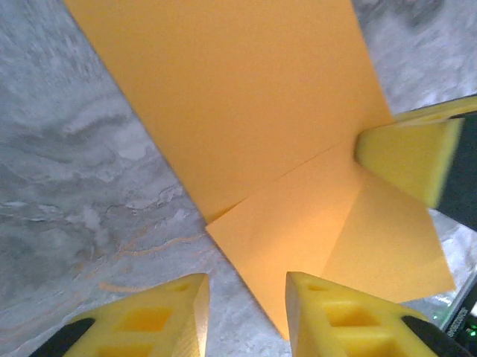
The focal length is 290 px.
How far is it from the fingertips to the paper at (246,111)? Looks like 7.4 cm.
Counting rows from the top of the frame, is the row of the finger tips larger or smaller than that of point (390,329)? The row number is smaller for the finger tips.
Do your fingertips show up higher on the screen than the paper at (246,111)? No.
